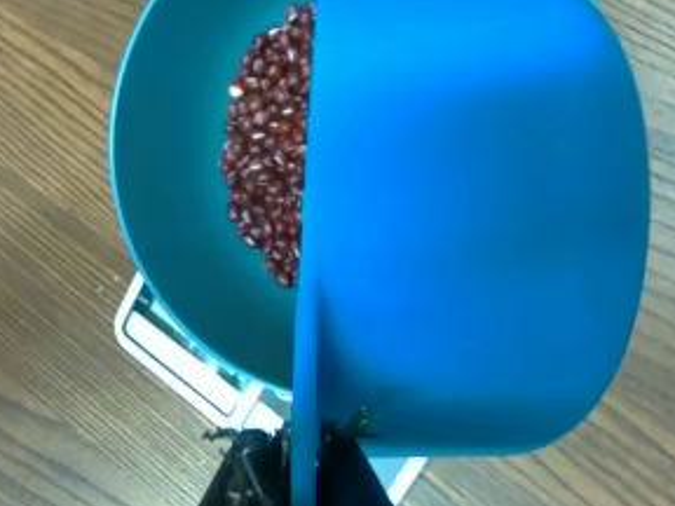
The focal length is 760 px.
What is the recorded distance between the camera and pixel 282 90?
0.28 m

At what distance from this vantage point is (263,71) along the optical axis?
0.951 feet

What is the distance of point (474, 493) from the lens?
32.9 centimetres

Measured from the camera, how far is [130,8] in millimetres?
367

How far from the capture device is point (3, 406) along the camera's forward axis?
39.7 centimetres

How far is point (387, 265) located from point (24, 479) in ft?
1.19

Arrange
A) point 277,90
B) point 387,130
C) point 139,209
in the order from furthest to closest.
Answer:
point 277,90 → point 139,209 → point 387,130

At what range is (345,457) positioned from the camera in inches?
3.28

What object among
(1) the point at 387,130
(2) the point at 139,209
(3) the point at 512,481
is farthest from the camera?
(3) the point at 512,481

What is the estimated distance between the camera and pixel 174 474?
370 millimetres

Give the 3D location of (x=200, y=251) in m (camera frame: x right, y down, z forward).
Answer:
(-0.051, -0.001, 0.283)

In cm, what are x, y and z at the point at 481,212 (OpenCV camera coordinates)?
(1.9, -0.5, 9.9)

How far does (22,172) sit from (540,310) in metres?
0.35

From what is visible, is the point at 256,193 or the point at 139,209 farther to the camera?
the point at 256,193

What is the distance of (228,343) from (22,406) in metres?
0.19

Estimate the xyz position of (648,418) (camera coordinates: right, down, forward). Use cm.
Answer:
(12.2, 6.4, 30.7)

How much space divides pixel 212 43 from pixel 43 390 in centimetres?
21.1

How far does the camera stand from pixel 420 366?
0.10m

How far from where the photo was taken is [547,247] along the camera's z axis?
0.337ft

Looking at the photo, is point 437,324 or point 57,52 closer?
point 437,324

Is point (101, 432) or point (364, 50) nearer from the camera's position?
point (364, 50)

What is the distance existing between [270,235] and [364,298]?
204 millimetres

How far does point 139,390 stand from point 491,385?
29.7cm
